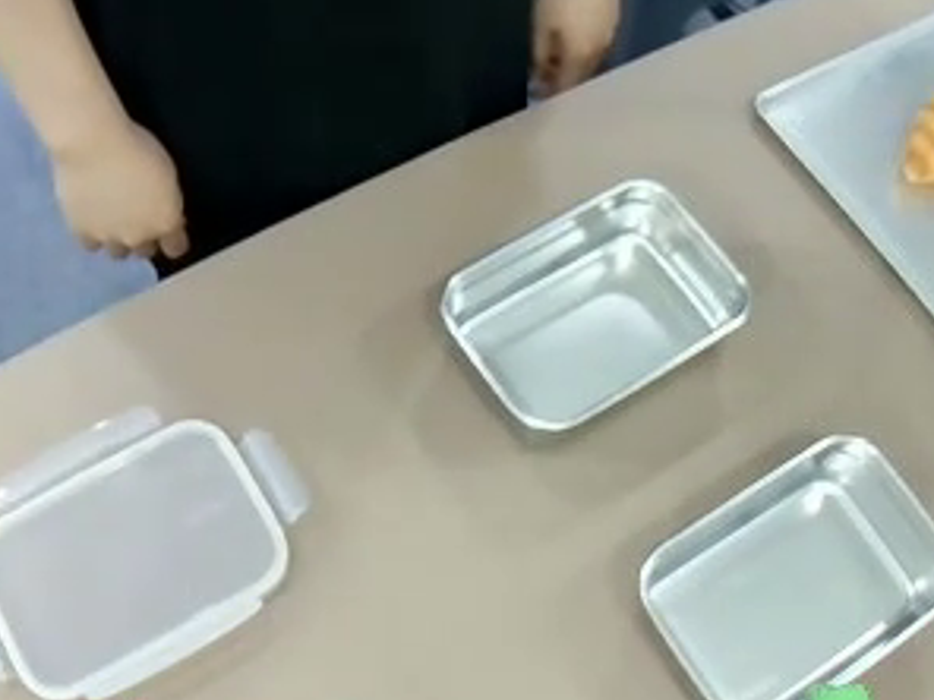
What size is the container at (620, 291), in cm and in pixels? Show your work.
True size ≈ 17.8 cm
Opposite edges: (481, 373), (704, 235)
Apparent size = √((704 − 481)² + (373 − 235)²) = 262 px
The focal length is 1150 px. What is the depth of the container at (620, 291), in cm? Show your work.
Distance from the camera = focal length × true size / apparent size = 1150 × 17.8 / 262 = 78.1 cm
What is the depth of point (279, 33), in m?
0.734
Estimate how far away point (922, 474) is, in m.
0.745
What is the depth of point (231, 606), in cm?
67.7
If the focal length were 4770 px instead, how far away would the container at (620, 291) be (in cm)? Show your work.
Distance from the camera = focal length × true size / apparent size = 4770 × 17.8 / 262 = 324.1 cm
